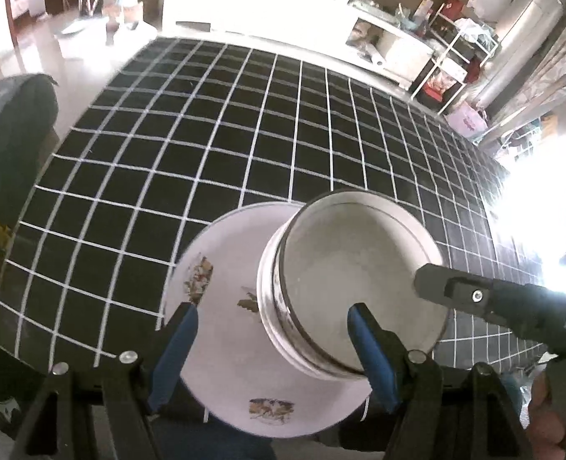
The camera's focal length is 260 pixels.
sensor-to-point (185,335) distance: 91mm
depth gap point (397,156) vs point (188,338): 266mm
point (122,202)–point (413,198) distance: 359mm
camera depth of point (151,348): 74mm
